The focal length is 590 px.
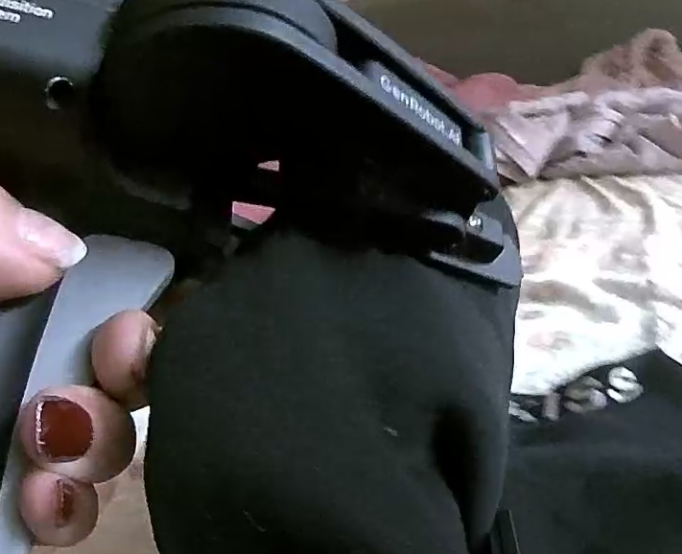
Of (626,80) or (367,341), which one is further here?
(626,80)

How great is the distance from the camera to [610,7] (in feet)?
5.313

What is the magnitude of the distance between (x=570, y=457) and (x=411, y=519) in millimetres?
178

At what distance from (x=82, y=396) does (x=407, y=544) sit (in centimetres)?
5.7

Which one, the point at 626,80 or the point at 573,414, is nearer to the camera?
the point at 573,414

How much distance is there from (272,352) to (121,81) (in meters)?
0.049

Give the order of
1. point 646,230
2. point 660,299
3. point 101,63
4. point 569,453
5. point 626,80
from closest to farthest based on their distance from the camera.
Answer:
1. point 101,63
2. point 569,453
3. point 660,299
4. point 646,230
5. point 626,80

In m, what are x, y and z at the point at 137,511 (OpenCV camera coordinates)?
(-0.134, 0.140, 0.338)

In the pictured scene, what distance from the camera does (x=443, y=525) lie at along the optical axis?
0.290ft

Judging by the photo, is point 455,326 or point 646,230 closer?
point 455,326

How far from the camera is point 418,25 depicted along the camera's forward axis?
1.954 m

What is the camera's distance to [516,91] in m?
1.622

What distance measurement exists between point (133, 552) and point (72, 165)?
28.7 cm

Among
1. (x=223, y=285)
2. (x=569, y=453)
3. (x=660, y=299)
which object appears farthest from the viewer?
(x=660, y=299)

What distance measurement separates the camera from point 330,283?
10.6 centimetres

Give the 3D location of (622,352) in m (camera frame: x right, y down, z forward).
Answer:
(0.180, 0.045, 0.347)

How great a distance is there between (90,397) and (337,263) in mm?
49

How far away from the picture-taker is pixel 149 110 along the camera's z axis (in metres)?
0.085

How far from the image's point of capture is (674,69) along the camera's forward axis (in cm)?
135.1

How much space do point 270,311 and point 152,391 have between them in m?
0.024

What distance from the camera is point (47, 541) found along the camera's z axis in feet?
0.258

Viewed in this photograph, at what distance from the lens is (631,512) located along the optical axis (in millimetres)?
190

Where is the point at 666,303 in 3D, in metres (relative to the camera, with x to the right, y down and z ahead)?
(0.235, 0.013, 0.384)
